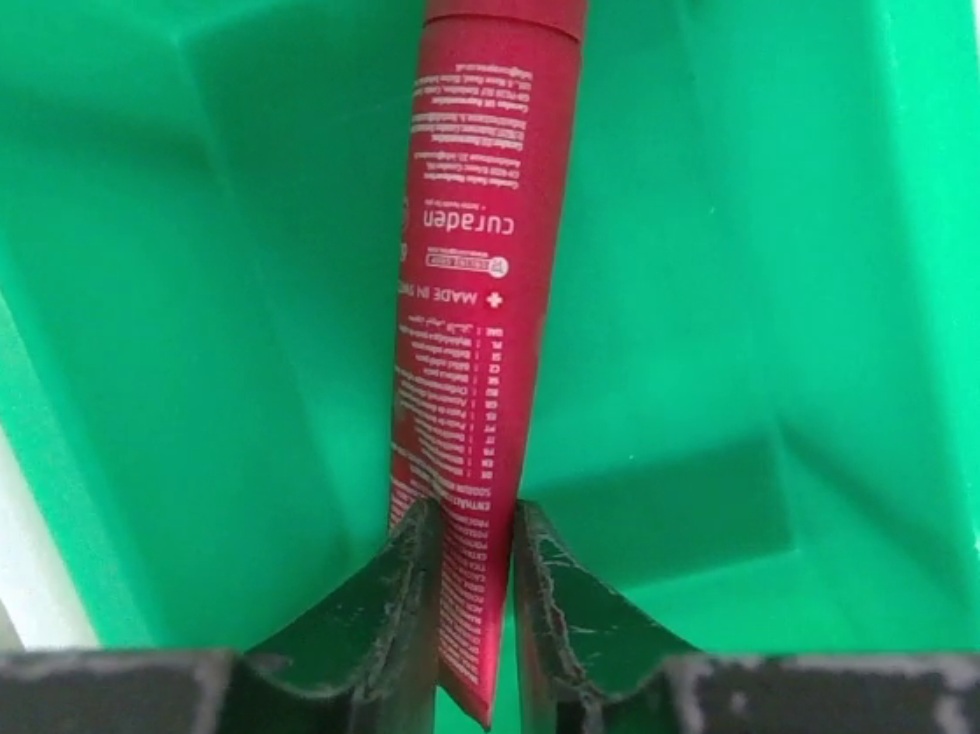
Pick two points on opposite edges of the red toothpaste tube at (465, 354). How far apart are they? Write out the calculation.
Real size: about 2.5 cm
Edge pixels: (398, 346), (537, 363)
Apparent size = sqrt((537 - 398)^2 + (363 - 346)^2) = 140 px
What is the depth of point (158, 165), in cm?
13.6
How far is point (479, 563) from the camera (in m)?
0.134
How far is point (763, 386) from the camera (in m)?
0.158
